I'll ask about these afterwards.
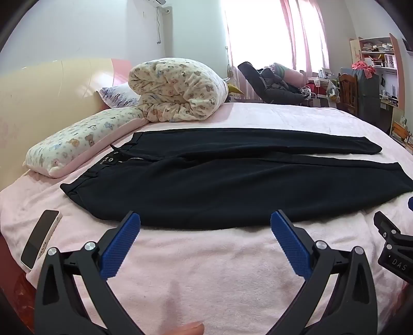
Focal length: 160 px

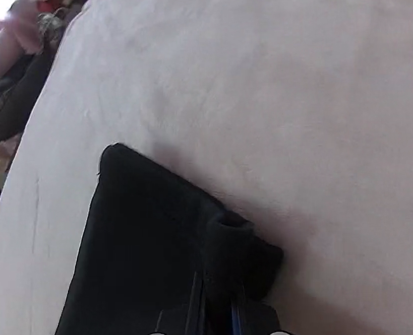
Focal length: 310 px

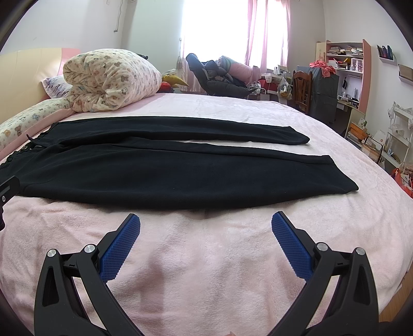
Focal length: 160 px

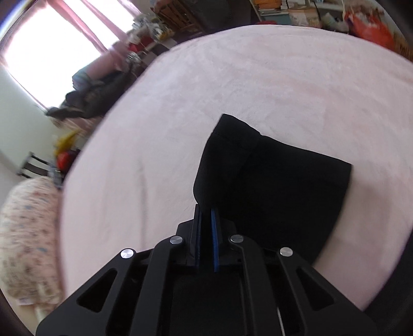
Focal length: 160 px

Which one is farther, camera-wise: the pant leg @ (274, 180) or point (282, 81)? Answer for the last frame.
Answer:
Point (282, 81) is the more distant one.
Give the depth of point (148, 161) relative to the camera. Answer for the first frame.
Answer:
Approximately 36.0 centimetres.
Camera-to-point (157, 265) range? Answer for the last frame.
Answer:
Roughly 5.5 centimetres from the viewpoint.
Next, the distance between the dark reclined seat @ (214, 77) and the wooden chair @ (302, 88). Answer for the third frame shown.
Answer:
Estimated: 106.1 centimetres.
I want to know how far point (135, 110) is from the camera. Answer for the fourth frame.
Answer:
Roughly 46.3 centimetres.
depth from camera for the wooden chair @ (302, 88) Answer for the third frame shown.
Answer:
Around 148.0 centimetres.
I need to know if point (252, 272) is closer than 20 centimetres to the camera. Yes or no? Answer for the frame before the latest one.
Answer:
Yes.
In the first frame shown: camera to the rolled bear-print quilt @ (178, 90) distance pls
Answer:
The depth is 68.8 centimetres.
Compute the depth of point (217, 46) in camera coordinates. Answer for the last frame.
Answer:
It's about 38.3 centimetres away.
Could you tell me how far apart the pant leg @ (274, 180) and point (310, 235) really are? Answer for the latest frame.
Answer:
5.9 centimetres
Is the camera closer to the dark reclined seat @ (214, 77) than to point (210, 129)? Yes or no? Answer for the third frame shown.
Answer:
No.
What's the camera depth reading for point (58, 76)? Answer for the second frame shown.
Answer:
Estimated at 69.7 centimetres.
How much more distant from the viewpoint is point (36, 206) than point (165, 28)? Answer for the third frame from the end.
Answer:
Around 16.3 centimetres deeper.
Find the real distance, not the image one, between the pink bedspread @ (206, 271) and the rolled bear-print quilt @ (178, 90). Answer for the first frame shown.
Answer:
Best guess: 74.4 centimetres.
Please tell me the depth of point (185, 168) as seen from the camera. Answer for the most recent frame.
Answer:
The camera is 22.2 centimetres from point (185, 168).
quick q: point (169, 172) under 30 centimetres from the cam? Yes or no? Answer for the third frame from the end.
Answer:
Yes.
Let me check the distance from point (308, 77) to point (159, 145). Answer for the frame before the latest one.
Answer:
That's roughly 187.2 centimetres.
